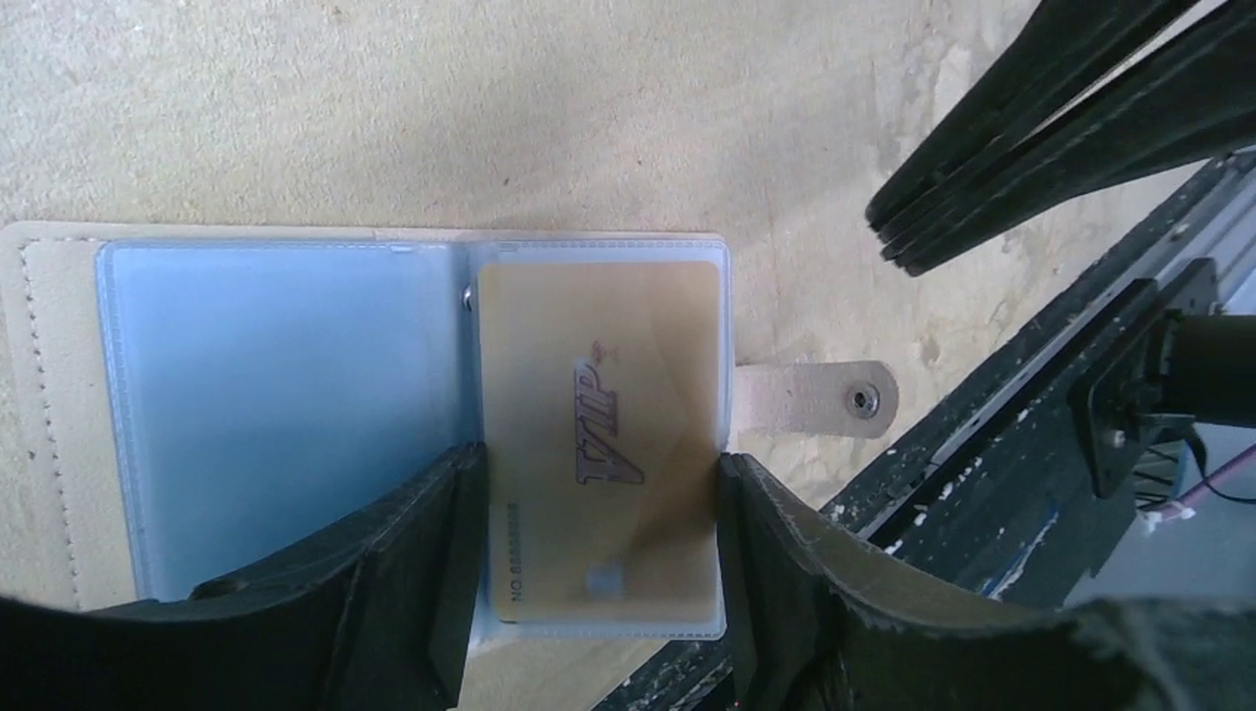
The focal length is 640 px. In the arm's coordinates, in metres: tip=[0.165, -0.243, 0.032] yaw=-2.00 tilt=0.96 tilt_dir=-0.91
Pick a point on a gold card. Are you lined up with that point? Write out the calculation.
Gold card: at (599, 332)
Spot straight below the gripper: (604, 464)
Gap right in the image ~ -0.004 m
Gap up in the image ~ 0.030 m
Image right, in the arm's axes = (cos(yaw), sin(yaw)) = (cos(-2.00), sin(-2.00)) = (-0.416, -0.909)
Image up, in the arm's axes = (-sin(yaw), cos(yaw)) = (0.909, -0.416)
Move = gap right * image right + gap up * image up = -0.004 * (-0.416, -0.909) + 0.030 * (0.909, -0.416) = (0.029, -0.009) m
Target = tip + move = (0.165, -0.243) + (0.029, -0.009) = (0.194, -0.252) m
Distance to move = sqrt(0.029**2 + (-0.009)**2) = 0.030 m
Lined up (within 0.02 m)? 0.030 >= 0.02, so no
